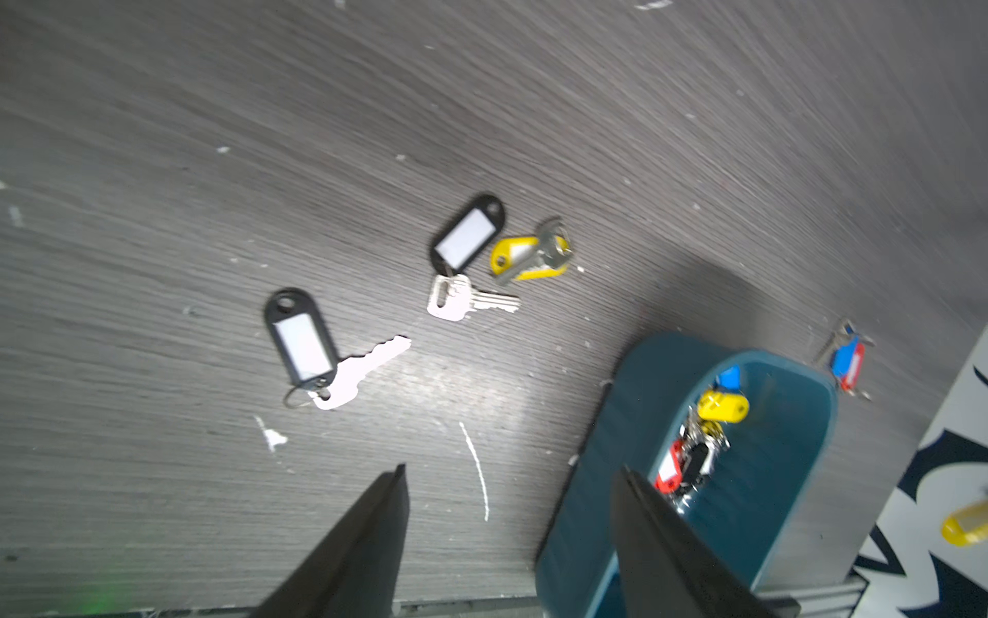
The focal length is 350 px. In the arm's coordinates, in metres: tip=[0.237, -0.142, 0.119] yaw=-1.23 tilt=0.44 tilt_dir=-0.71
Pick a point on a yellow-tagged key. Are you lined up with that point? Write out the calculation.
Yellow-tagged key: at (512, 250)
Where the gripper would land: (426, 348)
Offset right in the picture ≈ 0.050 m
Offset up in the picture ≈ 0.048 m
Picture right, in the arm's axes = (cos(yaw), sin(yaw)) = (cos(-1.23), sin(-1.23)) = (0.334, -0.942)
Picture up, in the arm's axes = (-sin(yaw), cos(yaw)) = (0.942, 0.334)
Move = offset right * picture right + offset up * picture up = 0.050 * (0.334, -0.942) + 0.048 * (0.942, 0.334) = (0.062, -0.031) m
New position = tip + move = (0.237, -0.142) + (0.062, -0.031) = (0.299, -0.173) m
Distance to move = sqrt(0.062^2 + (-0.031)^2) = 0.069 m
Lined up (within 0.02 m)? 0.069 >= 0.02, so no
